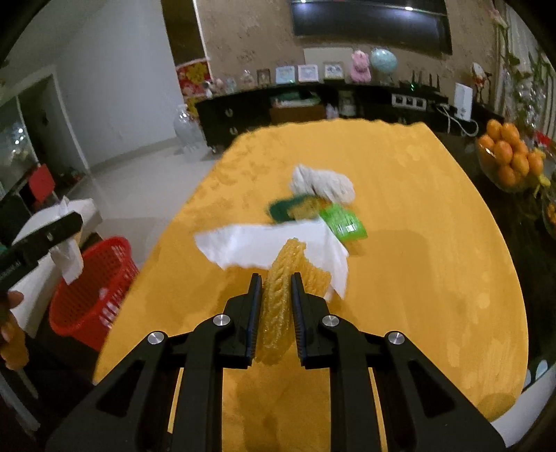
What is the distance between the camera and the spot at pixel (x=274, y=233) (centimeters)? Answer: Its depth is about 20.1 centimeters.
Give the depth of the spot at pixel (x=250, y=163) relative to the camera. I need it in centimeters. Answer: The depth is 40.7 centimeters.
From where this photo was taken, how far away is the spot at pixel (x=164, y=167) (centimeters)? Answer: It's about 158.9 centimeters away.
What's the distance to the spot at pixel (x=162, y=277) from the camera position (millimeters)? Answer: Estimated at 229 millimeters.
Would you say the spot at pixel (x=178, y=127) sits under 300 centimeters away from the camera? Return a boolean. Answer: true
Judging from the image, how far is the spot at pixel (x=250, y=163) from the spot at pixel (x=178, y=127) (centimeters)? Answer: roughly 162.1 centimeters
